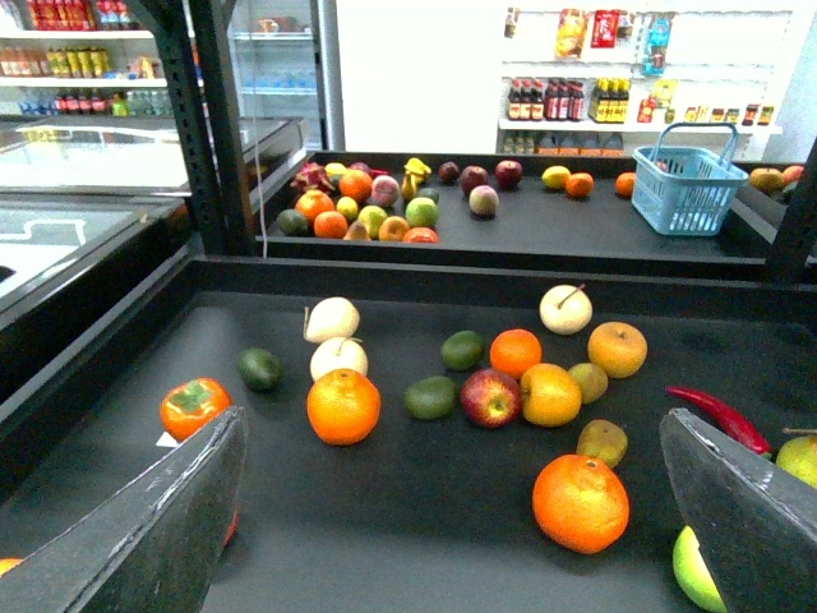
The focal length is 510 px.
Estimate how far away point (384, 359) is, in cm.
83.7
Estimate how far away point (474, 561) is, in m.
0.53
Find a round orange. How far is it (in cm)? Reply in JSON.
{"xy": [582, 502], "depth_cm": 50.4}
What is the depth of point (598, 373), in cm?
73.3
